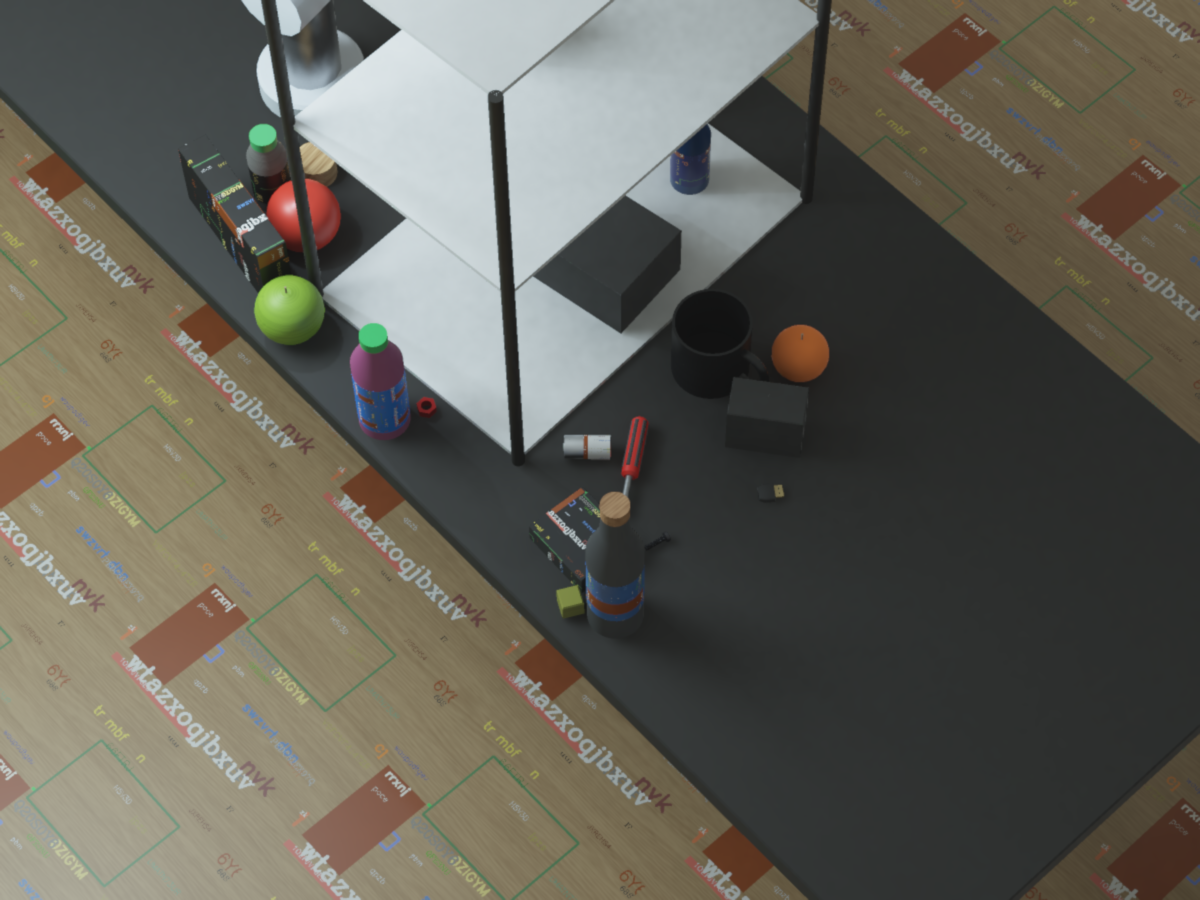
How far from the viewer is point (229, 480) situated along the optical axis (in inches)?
152.25

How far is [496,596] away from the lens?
3.77 metres

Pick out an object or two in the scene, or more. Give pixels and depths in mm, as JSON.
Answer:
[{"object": "battery", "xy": [587, 446], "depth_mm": 3052}]

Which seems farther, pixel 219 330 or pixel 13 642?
pixel 219 330

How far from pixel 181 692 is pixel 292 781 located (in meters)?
0.20

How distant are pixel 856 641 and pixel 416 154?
682 mm

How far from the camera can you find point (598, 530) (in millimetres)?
2827

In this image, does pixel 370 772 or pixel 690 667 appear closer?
pixel 690 667

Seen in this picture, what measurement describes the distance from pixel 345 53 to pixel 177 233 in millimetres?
298

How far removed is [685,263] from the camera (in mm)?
3195

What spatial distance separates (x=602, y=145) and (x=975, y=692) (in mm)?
683

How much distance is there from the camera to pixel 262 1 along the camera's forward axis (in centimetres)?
273.1

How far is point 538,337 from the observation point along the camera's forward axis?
3.15 metres

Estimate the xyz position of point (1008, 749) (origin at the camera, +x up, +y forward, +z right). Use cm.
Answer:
(-30.7, 289.3, 41.8)

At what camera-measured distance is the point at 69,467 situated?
3.88 meters

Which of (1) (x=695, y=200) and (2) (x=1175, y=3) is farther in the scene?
(2) (x=1175, y=3)

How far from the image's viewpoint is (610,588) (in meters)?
2.86

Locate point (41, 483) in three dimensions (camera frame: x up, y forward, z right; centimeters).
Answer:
(-4.6, 386.7, -76.4)
